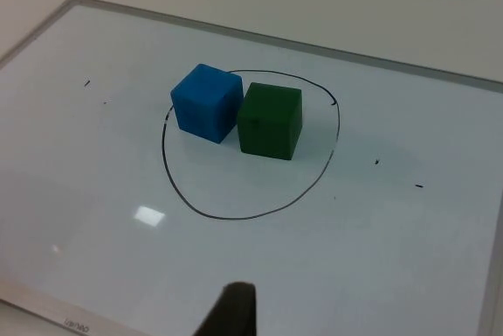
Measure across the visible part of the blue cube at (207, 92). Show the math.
Physical size ≈ 6.7 cm
Edges: (194, 134), (216, 69)
Size in the image = √((216 - 194)² + (134 - 69)²) = 69 px
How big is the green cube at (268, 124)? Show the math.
Physical size ≈ 6.6 cm
Edges: (264, 156), (274, 86)
Size in the image = √((274 - 264)² + (156 - 86)²) = 71 px
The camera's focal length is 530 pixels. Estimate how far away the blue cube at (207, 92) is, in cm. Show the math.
Distance from the camera = focal length × physical size / size in the image = 530 × 6.7 / 69 = 51.5 cm
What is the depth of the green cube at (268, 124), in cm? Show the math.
Distance from the camera = focal length × physical size / size in the image = 530 × 6.6 / 71 = 49.3 cm
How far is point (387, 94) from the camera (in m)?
0.559
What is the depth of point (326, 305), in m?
0.402
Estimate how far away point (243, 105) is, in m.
0.477
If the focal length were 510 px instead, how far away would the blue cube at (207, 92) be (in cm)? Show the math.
Distance from the camera = focal length × physical size / size in the image = 510 × 6.7 / 69 = 49.5 cm
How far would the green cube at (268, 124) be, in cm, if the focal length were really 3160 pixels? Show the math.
Distance from the camera = focal length × physical size / size in the image = 3160 × 6.6 / 71 = 293.7 cm
